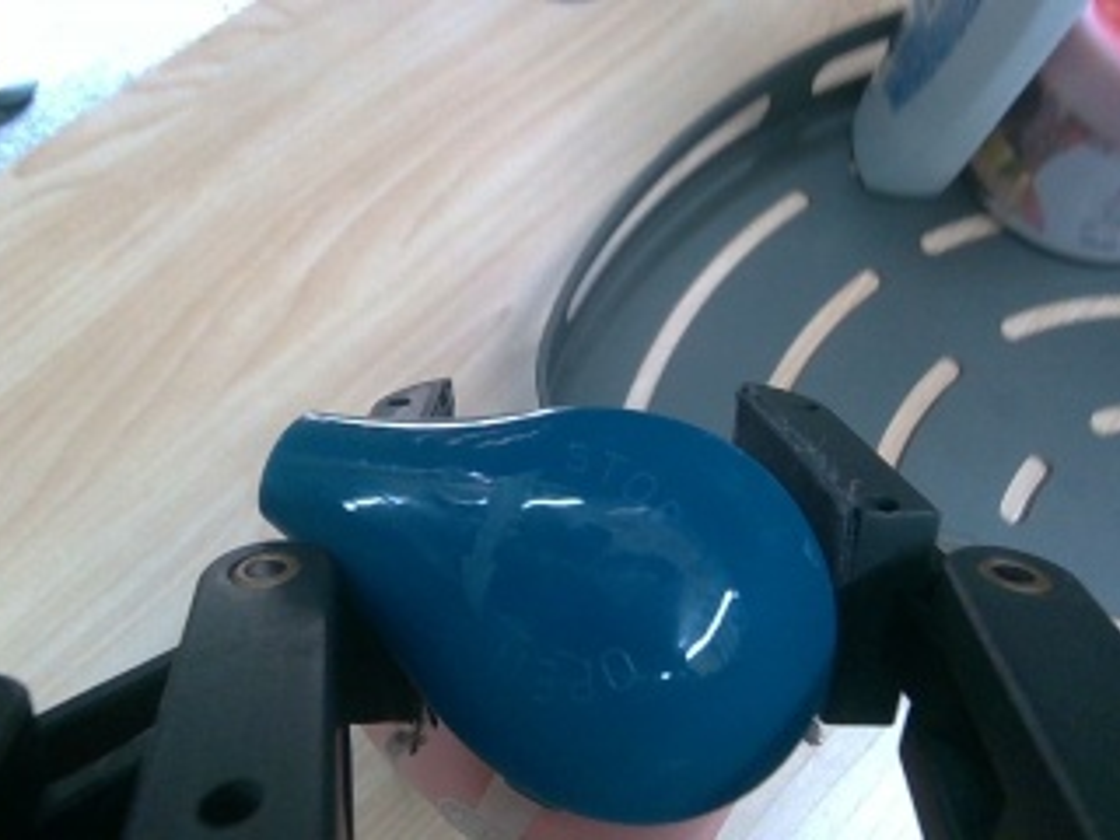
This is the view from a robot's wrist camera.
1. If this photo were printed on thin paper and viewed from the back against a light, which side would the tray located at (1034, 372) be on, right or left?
left
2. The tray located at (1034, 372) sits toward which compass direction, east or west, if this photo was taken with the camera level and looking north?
east
